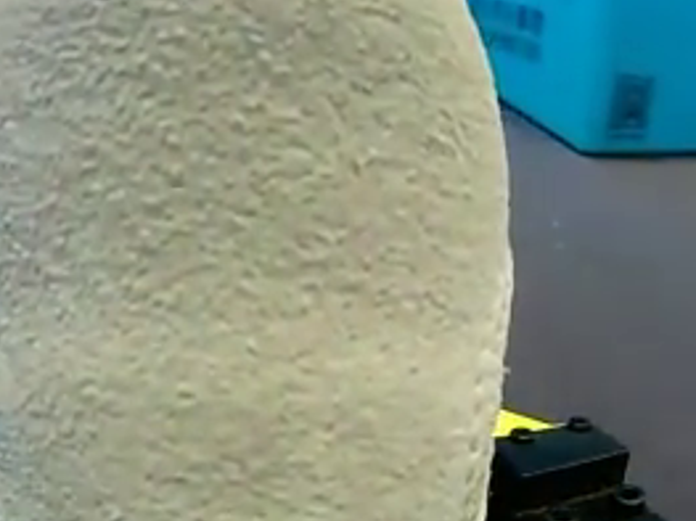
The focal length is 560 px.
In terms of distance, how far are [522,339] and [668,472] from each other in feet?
0.253

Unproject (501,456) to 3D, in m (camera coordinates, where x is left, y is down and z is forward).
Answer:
(-0.025, 0.031, 0.083)

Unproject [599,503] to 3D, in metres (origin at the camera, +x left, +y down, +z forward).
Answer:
(-0.040, 0.038, 0.074)

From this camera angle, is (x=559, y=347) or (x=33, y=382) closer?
(x=33, y=382)

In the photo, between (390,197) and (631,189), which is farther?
(631,189)

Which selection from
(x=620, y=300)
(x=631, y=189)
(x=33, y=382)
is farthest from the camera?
(x=631, y=189)

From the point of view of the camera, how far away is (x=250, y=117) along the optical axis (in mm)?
52

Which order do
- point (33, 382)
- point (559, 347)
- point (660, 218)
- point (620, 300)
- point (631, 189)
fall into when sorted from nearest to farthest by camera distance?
point (33, 382) < point (559, 347) < point (620, 300) < point (660, 218) < point (631, 189)

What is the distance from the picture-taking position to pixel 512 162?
0.359 m

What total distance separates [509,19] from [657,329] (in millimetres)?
341

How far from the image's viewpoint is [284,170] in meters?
0.054

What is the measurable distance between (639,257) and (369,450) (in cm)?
25.1

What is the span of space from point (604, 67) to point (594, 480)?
13.85 inches

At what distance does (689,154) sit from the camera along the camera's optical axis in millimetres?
404

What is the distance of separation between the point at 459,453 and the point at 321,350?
0.86 inches

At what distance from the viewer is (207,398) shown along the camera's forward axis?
52 millimetres

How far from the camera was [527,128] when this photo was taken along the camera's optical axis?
426 mm

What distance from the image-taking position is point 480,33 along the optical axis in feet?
1.673

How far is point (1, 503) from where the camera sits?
5.3 cm

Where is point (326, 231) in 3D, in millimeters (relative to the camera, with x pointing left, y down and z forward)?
(2, -3, 55)

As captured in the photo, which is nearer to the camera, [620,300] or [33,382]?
[33,382]

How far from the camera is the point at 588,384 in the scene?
0.595 ft
